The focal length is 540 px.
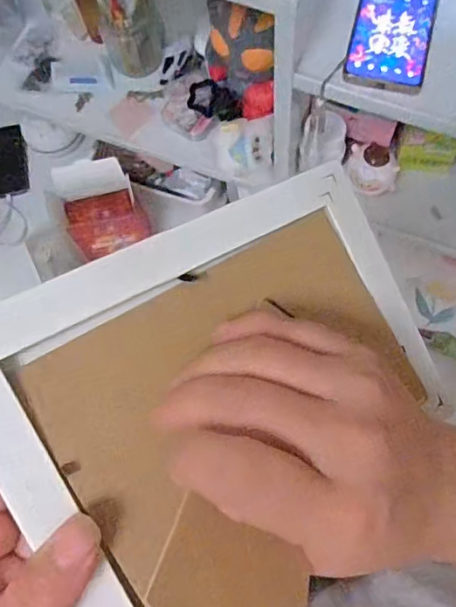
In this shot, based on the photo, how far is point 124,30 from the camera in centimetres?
82.4

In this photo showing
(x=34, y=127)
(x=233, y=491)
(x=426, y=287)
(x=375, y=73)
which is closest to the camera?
(x=233, y=491)

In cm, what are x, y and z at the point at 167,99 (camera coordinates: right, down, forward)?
(-9.1, -31.1, 83.3)

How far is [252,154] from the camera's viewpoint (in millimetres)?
768

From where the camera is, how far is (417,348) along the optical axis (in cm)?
26.0

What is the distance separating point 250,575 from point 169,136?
2.600ft

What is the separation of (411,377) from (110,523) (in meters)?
0.15

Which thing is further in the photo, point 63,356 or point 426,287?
point 426,287

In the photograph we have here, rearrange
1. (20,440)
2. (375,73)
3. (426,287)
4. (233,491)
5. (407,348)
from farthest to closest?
1. (426,287)
2. (375,73)
3. (407,348)
4. (20,440)
5. (233,491)

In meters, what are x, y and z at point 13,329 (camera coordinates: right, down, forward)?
(-0.074, 0.009, 0.192)

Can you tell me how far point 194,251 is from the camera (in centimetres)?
23.2

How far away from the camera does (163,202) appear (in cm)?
107.1

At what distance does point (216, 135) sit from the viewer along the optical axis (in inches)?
31.82

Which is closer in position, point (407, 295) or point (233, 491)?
point (233, 491)

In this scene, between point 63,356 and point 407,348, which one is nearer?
point 63,356

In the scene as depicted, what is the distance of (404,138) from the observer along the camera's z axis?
757mm

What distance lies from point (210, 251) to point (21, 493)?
0.386ft

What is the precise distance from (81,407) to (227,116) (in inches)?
26.36

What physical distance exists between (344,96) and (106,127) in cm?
49.3

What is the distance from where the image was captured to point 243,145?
0.77m

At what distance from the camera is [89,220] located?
1.06m

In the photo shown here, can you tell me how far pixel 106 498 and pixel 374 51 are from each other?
503 millimetres

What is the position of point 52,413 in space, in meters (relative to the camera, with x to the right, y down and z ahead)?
(-0.062, 0.039, 0.194)
